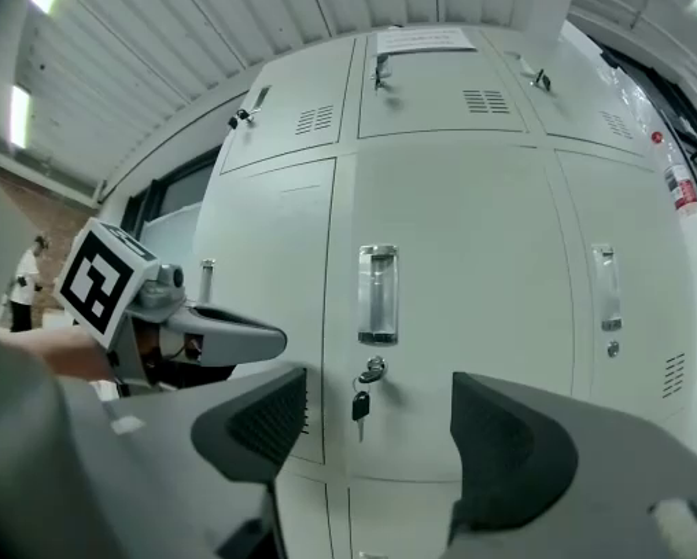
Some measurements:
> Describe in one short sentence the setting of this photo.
It is an indoor space with a bank of pale lockers beneath a white ribbed ceiling.
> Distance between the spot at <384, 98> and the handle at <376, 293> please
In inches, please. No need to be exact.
13
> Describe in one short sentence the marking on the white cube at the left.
It has a black and white square marker pattern, like a fiducial tag.
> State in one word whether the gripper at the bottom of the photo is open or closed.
Open
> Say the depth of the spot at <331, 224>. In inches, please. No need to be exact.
10
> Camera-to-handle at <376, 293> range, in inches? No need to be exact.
9
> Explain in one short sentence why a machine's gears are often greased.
Grease reduces friction and wear between the gear teeth.
